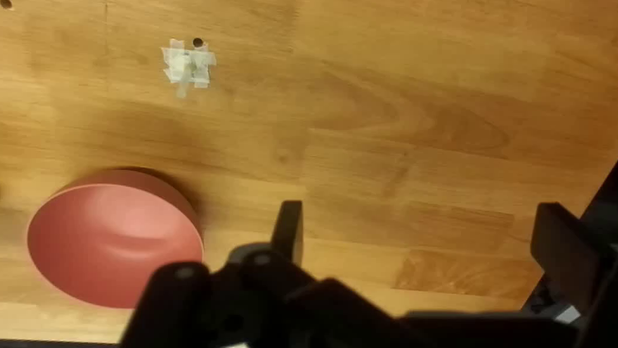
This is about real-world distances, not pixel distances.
- distance from the spot at (x=407, y=7) to the spot at (x=328, y=113)?
- Around 131mm.
- I need to know if the spot at (x=328, y=113) is closer than 980mm to the camera. Yes or no?
- Yes.
- How long would a straight line from the spot at (x=470, y=94) to the spot at (x=139, y=272) be?
- Around 432mm.
- Q: distance between the spot at (x=376, y=281) and the spot at (x=307, y=291)?
- Around 533mm.
- depth of the spot at (x=139, y=272)
- Around 527mm.
- Quick one: the spot at (x=307, y=291) or the spot at (x=470, y=94), which is farther out from the camera?
- The spot at (x=470, y=94).
